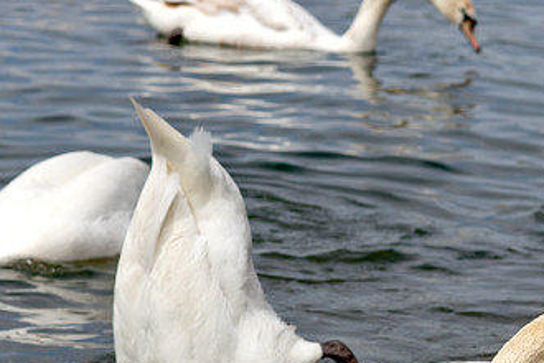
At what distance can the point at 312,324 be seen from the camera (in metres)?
9.03

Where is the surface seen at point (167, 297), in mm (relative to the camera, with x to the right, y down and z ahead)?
(-444, 493, 7825)

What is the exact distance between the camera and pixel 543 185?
39.1 ft

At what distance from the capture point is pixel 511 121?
542 inches

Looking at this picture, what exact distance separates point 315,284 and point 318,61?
690 cm

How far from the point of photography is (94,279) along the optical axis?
977cm

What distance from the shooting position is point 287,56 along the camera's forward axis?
1657 centimetres

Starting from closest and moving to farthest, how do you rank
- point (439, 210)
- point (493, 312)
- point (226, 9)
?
point (493, 312) → point (439, 210) → point (226, 9)

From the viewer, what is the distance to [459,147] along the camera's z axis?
1294 centimetres

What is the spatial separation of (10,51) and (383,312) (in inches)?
269

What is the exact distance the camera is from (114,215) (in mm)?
9989

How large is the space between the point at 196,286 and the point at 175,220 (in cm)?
30

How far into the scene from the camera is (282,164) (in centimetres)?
1214

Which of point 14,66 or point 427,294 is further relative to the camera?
point 14,66

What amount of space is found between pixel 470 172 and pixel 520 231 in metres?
1.47

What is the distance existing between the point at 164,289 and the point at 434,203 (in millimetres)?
3874

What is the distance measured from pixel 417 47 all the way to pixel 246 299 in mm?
9944

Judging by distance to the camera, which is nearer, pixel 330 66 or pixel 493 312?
pixel 493 312

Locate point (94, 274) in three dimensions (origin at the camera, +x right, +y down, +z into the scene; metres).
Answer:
(-0.94, 0.50, 9.85)

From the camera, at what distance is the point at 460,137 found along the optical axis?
522 inches

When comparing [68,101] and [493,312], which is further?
[68,101]

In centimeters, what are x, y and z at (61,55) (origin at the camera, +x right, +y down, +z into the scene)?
(-173, -104, 1538)

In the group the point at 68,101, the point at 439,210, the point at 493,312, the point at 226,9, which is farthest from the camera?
the point at 226,9
